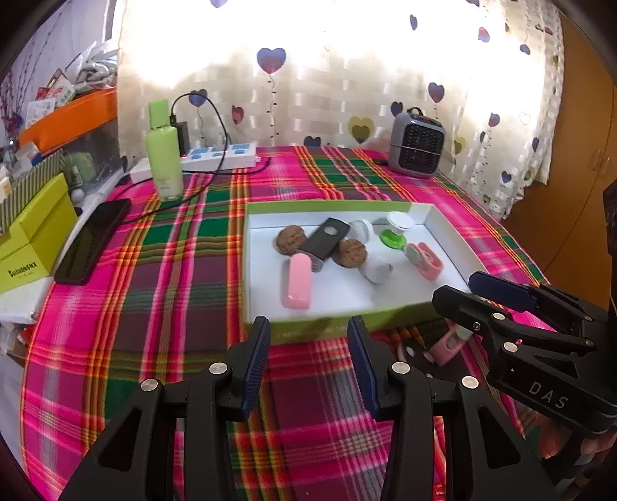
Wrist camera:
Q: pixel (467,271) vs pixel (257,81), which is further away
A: Pixel (257,81)
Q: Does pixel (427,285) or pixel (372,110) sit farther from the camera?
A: Pixel (372,110)
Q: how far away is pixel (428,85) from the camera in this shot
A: 47.6 cm
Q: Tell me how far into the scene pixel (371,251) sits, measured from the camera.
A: 25.6 cm
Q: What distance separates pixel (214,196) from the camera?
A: 31.5 cm
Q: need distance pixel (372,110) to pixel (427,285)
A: 48.5 cm
